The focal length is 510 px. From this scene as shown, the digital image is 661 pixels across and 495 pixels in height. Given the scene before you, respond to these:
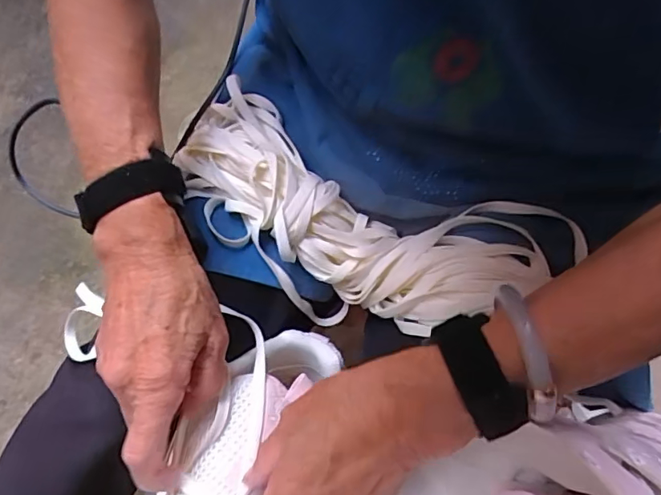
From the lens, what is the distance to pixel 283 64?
40.9 cm

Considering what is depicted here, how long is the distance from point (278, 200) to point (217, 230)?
0.052 m

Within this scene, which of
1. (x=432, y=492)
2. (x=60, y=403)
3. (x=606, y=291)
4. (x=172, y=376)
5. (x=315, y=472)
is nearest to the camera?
(x=606, y=291)

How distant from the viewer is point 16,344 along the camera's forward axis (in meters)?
0.710

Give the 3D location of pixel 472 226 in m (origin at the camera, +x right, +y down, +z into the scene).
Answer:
(0.104, -0.016, 0.374)

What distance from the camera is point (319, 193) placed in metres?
0.373

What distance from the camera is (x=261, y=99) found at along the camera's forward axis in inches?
16.07

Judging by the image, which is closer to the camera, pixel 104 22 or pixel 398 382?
pixel 398 382

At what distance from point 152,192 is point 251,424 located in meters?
0.155

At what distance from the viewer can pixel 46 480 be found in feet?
1.264

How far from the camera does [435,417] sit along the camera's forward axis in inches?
9.42

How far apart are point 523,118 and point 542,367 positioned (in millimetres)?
159

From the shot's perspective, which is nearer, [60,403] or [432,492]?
[432,492]

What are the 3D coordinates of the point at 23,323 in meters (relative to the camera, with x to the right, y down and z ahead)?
(-0.435, 0.109, 0.725)

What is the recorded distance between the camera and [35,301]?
0.740 m

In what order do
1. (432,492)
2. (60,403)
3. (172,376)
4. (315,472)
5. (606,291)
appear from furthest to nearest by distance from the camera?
(60,403) → (432,492) → (172,376) → (315,472) → (606,291)

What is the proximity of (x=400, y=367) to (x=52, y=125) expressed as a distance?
35.50 inches

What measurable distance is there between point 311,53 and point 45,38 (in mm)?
948

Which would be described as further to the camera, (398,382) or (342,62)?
(342,62)

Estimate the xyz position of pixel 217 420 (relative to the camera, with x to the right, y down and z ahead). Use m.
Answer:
(-0.070, 0.107, 0.316)

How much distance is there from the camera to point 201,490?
303mm

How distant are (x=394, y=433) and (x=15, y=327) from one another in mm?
674

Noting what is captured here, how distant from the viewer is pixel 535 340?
230 millimetres
